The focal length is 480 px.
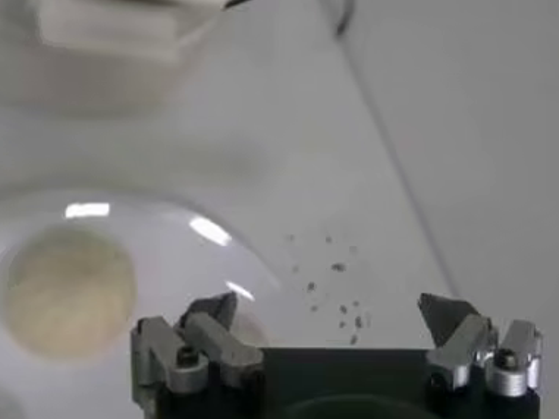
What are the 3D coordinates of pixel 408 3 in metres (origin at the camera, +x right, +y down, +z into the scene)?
(0.147, -0.234, 0.526)

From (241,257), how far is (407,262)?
168 millimetres

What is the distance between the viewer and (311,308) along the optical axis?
0.400 m

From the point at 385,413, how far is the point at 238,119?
0.312m

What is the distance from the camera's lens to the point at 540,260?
459 mm

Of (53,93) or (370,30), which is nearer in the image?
(53,93)

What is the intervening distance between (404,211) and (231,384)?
0.348m

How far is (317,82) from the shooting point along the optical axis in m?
0.451

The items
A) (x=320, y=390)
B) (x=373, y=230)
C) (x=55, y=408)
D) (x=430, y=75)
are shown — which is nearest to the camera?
(x=320, y=390)

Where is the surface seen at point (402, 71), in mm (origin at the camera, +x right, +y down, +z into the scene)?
(132, -148, 499)

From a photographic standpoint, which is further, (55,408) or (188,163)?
(188,163)

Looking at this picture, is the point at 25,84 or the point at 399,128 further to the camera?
the point at 399,128

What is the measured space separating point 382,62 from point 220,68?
0.589 ft

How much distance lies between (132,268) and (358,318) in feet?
0.635

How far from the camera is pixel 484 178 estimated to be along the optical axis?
50.9cm

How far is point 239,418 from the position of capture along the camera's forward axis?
0.135 meters

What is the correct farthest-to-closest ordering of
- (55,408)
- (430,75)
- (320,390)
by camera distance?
(430,75)
(55,408)
(320,390)

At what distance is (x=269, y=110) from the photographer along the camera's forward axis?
1.387ft

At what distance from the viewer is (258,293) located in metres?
0.382

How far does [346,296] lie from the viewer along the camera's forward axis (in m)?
0.417

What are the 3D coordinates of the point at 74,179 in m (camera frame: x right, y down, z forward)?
(-0.140, -0.021, 0.335)

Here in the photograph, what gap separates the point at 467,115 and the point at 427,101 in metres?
0.052

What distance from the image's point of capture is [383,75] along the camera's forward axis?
1.600 feet
